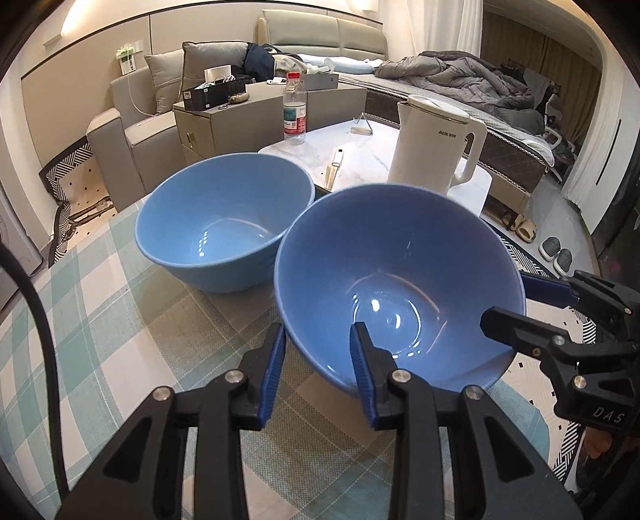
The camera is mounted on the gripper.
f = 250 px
Input: For point x=458, y=268 and point x=254, y=377, whose distance to the camera is larger?
Output: Probably point x=458, y=268.
Input: What depth would a depth sensor at the camera report for point x=455, y=227? (Unit: meters)
Output: Approximately 0.180 m.
Input: Please report the distance between the lens and the counter near x=118, y=320. (Unit: meters)
Output: 0.198 m or so.
Input: I'd like to know the distance between point x=402, y=124 and the counter near x=118, y=320. (Unit: meters)
Output: About 0.557 m.
Input: Guess how far point x=215, y=266 is from the lens. (Unit: meters)
Output: I'd estimate 0.147 m.
